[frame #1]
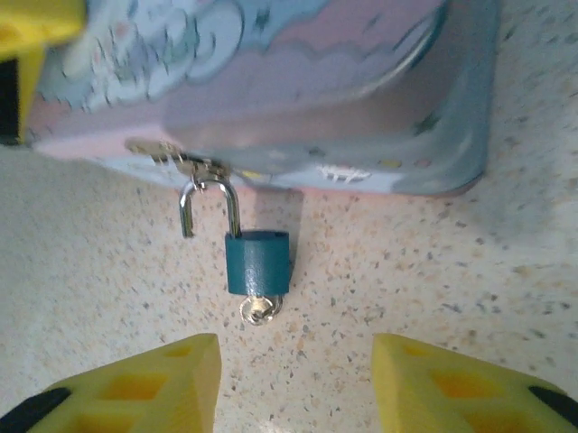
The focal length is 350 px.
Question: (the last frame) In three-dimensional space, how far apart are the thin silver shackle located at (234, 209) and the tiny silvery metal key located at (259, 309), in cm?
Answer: I get 4.4 cm.

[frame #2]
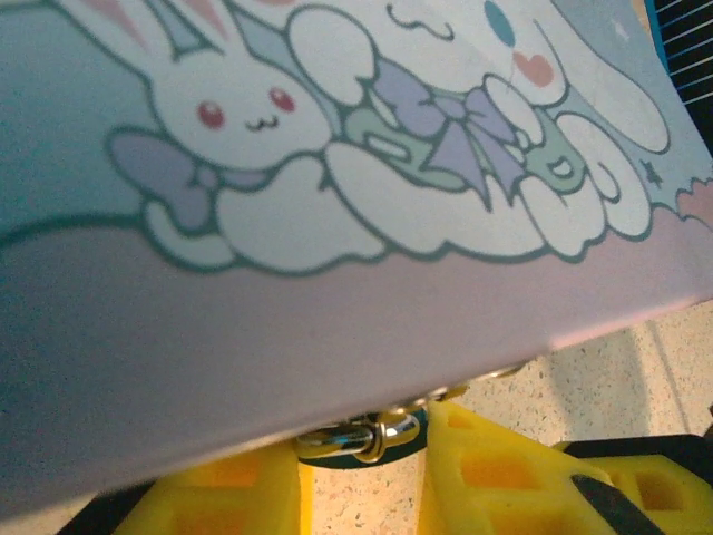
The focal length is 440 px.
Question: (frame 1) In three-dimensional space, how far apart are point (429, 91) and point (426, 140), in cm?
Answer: Just about 1.5 cm.

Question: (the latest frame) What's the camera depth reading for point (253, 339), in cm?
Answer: It's about 4.4 cm away.

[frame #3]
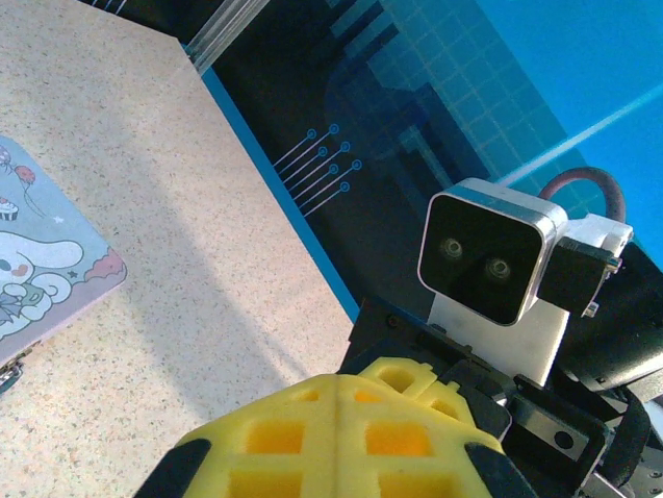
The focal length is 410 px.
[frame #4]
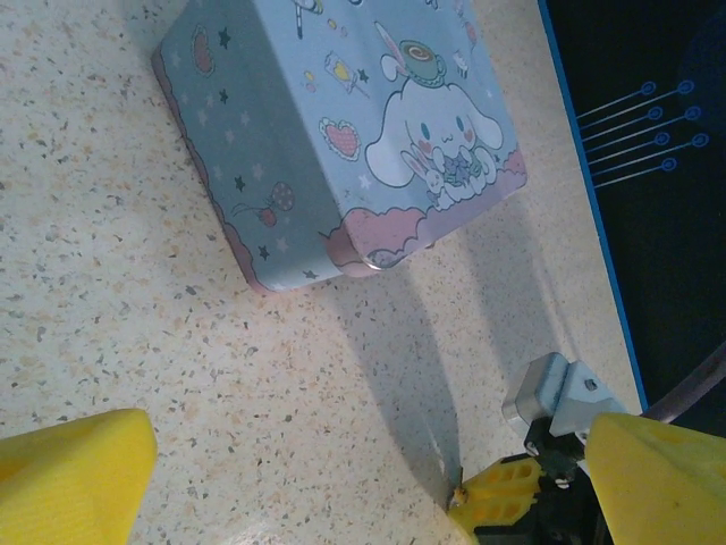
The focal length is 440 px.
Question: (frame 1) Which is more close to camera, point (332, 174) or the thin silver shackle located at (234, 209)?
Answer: Going with point (332, 174).

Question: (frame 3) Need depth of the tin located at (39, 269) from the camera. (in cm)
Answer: About 24.5 cm from the camera.

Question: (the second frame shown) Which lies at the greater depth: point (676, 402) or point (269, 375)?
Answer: Point (676, 402) is the more distant one.

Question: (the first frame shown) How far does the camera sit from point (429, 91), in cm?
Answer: I'd estimate 6.4 cm.

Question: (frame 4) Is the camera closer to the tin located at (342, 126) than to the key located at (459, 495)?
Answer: Yes

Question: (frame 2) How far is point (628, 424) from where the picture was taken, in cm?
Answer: The depth is 28.5 cm.

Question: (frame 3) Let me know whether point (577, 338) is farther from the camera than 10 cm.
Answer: Yes

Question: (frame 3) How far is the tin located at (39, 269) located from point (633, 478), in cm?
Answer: Roughly 36.4 cm in a straight line.

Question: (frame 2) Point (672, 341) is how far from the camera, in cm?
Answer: About 35.4 cm.

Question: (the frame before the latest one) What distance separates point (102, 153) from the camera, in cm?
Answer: Roughly 43.5 cm.

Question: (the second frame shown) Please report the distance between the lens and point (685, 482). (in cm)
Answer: The depth is 11.2 cm.

